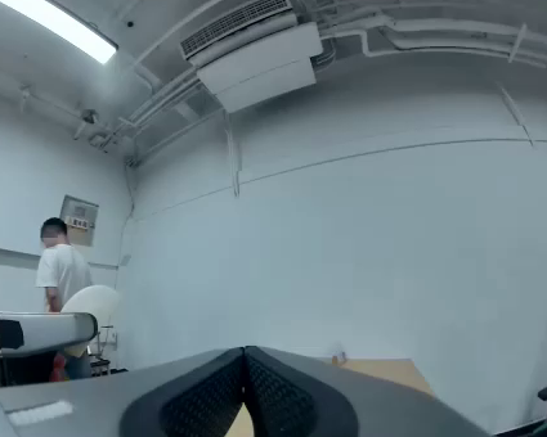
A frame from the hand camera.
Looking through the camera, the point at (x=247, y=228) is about 1.48 meters away.
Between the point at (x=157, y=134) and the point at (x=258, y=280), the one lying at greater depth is the point at (x=157, y=134).
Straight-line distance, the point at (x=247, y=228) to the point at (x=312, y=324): 0.83 meters.
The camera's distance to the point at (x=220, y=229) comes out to 1.57 meters.
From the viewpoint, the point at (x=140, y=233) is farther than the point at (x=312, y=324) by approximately 0.88 meters.
